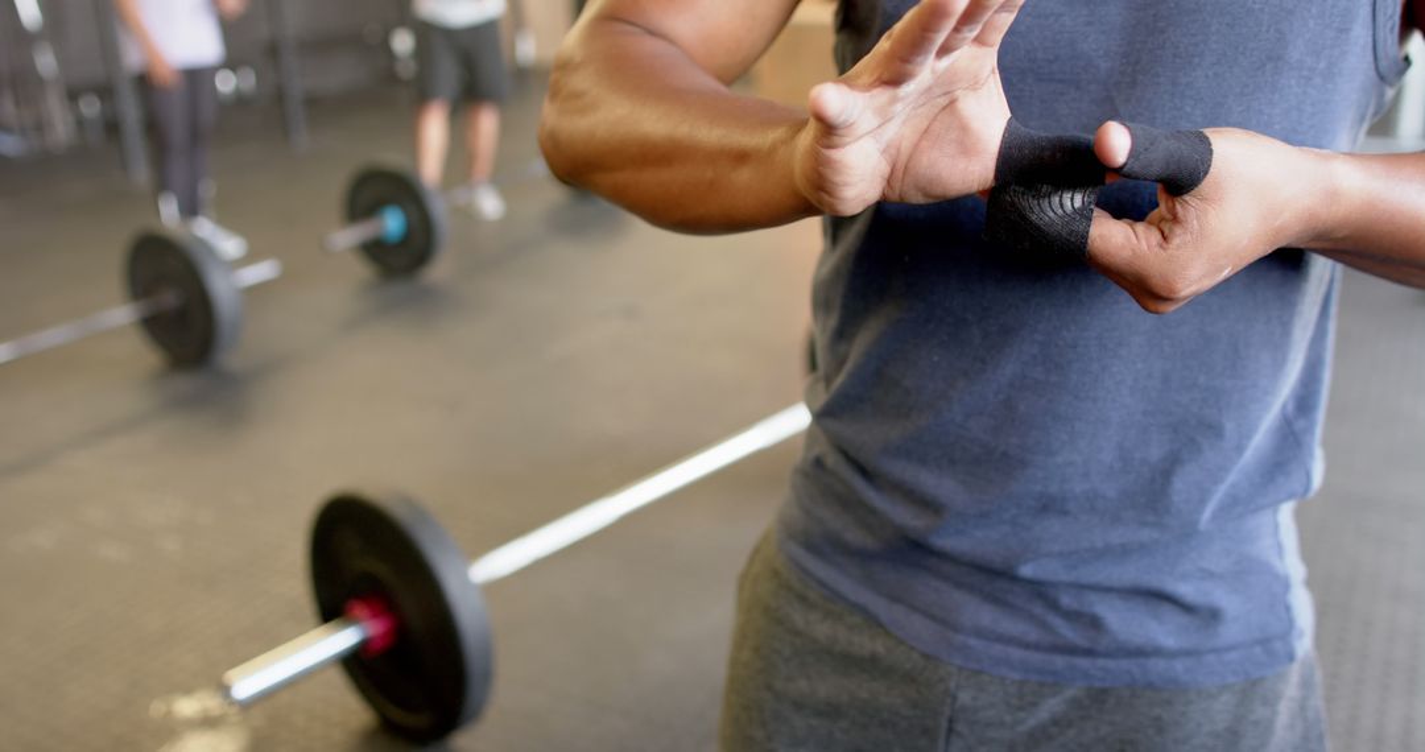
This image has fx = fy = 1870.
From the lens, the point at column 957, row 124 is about 1.41m away.
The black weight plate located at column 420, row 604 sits 3.06m from the camera.
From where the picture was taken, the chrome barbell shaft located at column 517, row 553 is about 3.37m away.
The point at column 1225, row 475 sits 1.66m from the camera.
